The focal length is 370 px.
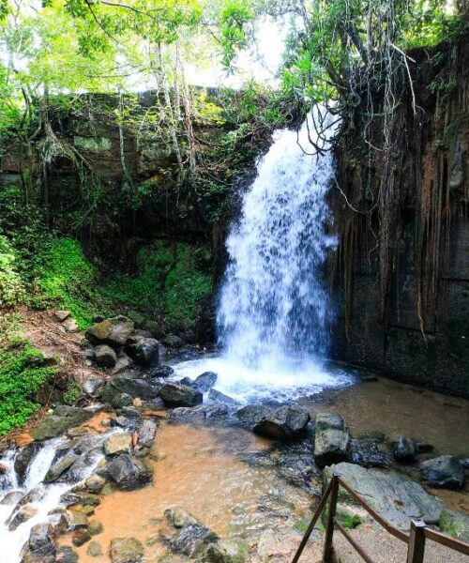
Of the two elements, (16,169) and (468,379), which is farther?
(16,169)

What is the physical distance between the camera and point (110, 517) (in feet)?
12.0

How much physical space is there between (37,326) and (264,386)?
4442 millimetres

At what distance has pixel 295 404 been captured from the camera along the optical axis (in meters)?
6.13

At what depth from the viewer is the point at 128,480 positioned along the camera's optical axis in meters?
4.16

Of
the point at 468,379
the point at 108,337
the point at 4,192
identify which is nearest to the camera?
the point at 468,379

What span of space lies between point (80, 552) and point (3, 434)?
2.50m

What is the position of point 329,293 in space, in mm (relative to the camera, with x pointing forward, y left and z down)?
(8102, -2107, 260)

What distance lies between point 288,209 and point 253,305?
2443mm

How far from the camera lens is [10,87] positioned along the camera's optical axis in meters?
9.28

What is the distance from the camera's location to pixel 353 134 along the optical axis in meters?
7.54

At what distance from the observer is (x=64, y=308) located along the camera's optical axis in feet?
25.3

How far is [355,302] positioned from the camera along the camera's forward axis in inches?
302

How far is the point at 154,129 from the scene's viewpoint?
10.5m

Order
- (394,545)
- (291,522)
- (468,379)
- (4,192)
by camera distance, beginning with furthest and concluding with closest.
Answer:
(4,192) > (468,379) > (291,522) > (394,545)

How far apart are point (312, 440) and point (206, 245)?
6426 mm

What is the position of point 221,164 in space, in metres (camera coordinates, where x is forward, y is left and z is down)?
(10.38, 0.36, -3.31)

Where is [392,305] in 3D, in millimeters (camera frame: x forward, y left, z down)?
(7082, -3058, 463)

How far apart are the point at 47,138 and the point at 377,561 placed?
1107 centimetres

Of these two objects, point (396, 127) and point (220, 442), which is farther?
point (396, 127)

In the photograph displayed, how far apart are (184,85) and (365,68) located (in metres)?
5.29

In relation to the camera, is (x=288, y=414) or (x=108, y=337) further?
(x=108, y=337)

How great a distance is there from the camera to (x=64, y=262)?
29.3 feet
